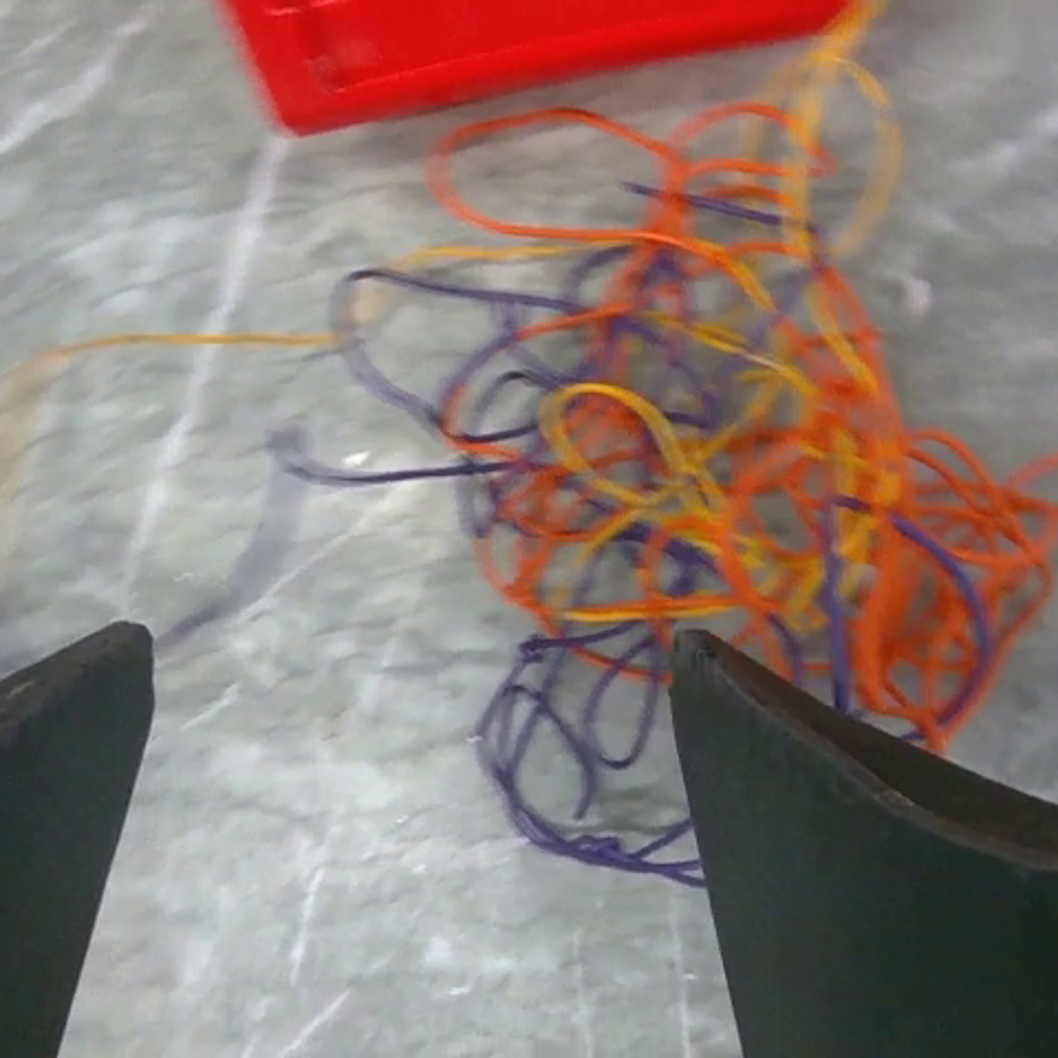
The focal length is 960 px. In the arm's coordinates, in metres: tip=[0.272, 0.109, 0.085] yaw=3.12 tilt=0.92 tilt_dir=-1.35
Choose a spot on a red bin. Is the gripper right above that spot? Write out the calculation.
Red bin: at (364, 60)
Going straight down, the gripper lands at: (519, 607)
Error right in the picture ≈ -0.022 m
Error up in the picture ≈ 0.115 m
Picture right, in the arm's axes = (cos(yaw), sin(yaw)) = (cos(3.12), sin(3.12)) = (-1.000, 0.022)
Picture up, in the arm's axes = (-sin(yaw), cos(yaw)) = (-0.022, -1.000)
Move = error right × picture right + error up × picture up = -0.022 × (-1.000, 0.022) + 0.115 × (-0.022, -1.000) = (0.019, -0.115) m
Goal = tip + move = (0.272, 0.109) + (0.019, -0.115) = (0.291, -0.006) m
Distance to move = √(0.019² + (-0.115)²) = 0.117 m
Lined up (within 0.02 m)? 0.117 ≥ 0.02, so no
